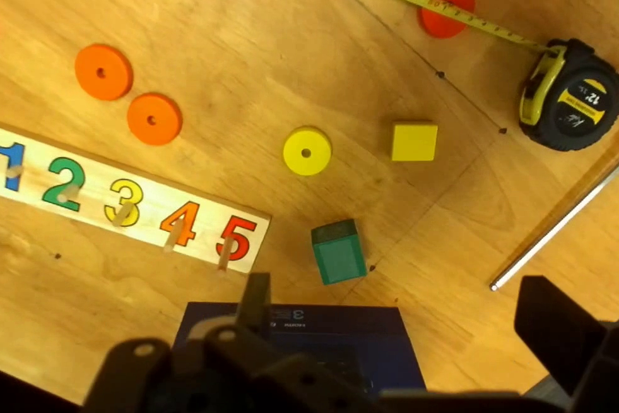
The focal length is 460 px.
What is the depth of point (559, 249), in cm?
40.6
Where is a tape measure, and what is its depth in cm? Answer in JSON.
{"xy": [576, 100], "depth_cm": 31.2}
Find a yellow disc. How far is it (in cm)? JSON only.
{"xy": [308, 166], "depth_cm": 35.1}
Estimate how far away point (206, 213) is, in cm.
36.5
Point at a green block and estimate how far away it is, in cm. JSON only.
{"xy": [341, 259], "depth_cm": 36.9}
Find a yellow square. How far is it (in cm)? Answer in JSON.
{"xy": [414, 143], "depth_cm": 34.5}
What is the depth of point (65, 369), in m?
0.445
